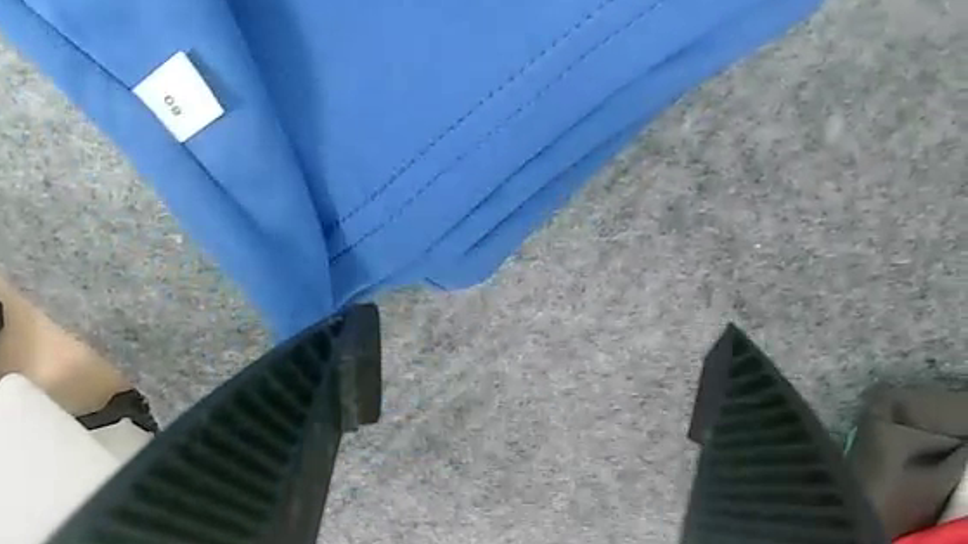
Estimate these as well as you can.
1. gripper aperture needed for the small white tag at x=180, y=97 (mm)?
15
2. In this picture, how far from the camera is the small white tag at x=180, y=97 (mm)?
175
